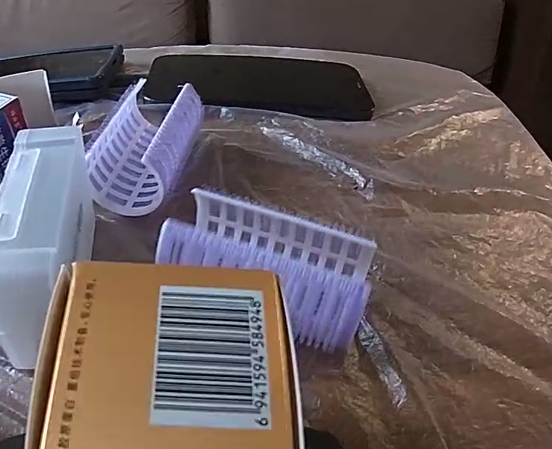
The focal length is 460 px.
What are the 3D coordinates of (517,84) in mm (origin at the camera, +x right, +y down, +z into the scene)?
(811, -472, 1321)

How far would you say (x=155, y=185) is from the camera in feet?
0.660

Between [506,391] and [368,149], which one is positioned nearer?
[506,391]

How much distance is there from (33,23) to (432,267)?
1.287 metres

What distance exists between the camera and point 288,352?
0.276 feet

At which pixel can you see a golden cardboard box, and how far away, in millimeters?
(169, 382), 75 millimeters

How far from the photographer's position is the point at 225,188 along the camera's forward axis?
0.711ft

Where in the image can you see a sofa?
(191, 1)

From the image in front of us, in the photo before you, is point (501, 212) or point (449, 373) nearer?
point (449, 373)

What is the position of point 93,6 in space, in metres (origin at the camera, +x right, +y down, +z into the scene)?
(-0.458, -0.616, 1.094)

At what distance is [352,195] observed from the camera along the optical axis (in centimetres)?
22.3

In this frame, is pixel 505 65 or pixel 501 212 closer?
pixel 501 212

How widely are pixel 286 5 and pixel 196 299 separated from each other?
125.5 centimetres

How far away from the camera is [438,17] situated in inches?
48.38

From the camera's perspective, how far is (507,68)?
1.352m

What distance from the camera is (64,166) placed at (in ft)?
0.476

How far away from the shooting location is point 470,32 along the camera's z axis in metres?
1.266

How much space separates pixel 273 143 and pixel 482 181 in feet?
0.407

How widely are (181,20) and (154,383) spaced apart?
1.280 metres
